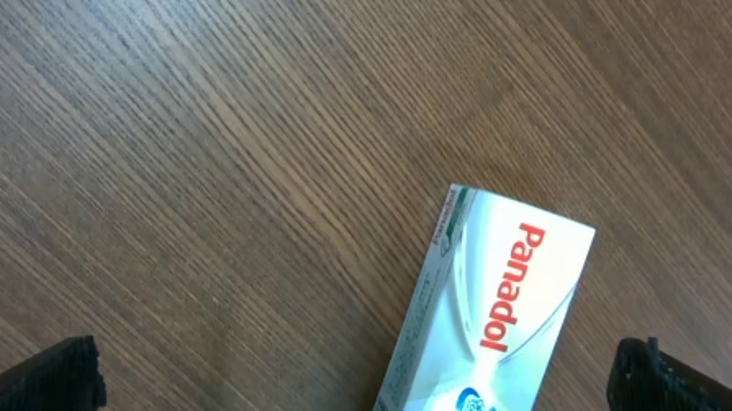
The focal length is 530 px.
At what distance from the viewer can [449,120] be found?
20.7 centimetres

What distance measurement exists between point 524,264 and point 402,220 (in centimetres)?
4.8

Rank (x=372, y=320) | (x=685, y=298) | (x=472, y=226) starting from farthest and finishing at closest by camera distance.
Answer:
(x=685, y=298), (x=372, y=320), (x=472, y=226)

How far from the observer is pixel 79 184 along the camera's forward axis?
0.602 ft

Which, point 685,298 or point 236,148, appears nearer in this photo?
point 236,148

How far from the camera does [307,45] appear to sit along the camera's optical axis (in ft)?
0.63

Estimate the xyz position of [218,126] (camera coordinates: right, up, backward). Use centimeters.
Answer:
(-5.3, 2.8, -19.0)

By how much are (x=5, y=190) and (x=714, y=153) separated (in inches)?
11.10

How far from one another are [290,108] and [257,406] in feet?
0.37

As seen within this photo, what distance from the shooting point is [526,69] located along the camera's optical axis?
210 millimetres

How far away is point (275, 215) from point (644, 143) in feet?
0.51

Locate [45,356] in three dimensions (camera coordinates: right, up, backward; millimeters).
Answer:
(-50, -24, -83)

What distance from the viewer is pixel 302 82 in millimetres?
194

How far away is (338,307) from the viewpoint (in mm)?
208

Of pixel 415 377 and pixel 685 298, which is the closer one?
pixel 415 377

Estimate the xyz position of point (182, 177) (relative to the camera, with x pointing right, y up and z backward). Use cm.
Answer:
(-6.6, 1.0, -19.0)

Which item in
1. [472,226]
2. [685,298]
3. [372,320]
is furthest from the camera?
[685,298]

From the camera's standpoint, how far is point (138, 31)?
0.593ft

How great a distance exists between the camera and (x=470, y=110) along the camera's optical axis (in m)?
0.21

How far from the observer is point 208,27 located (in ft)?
0.61

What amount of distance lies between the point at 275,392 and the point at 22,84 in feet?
0.47
